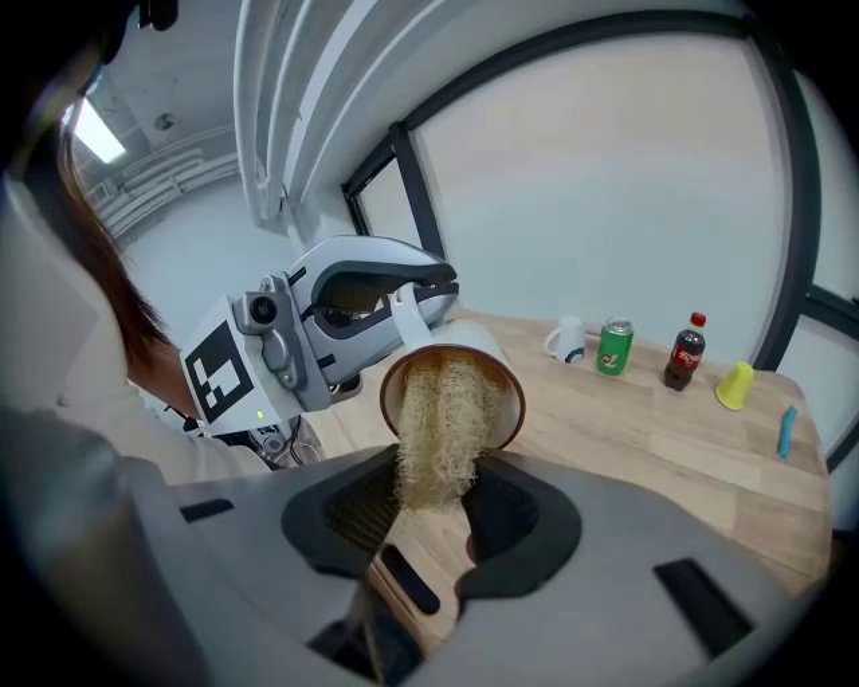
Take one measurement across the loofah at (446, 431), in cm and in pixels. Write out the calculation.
Physical size ≈ 4.8 cm
Edge pixels: (398, 427), (491, 435)
Size in pixels = sqrt((491 - 398)^2 + (435 - 427)^2) = 93 px
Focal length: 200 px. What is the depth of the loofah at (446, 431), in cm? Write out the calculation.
Depth = focal length * physical size / size in pixels = 200 * 4.8 / 93 = 10.3 cm
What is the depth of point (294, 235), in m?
1.82
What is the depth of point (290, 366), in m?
0.12
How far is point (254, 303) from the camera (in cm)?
9.9
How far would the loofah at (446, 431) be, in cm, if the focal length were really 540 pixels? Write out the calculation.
Depth = focal length * physical size / size in pixels = 540 * 4.8 / 93 = 27.9 cm
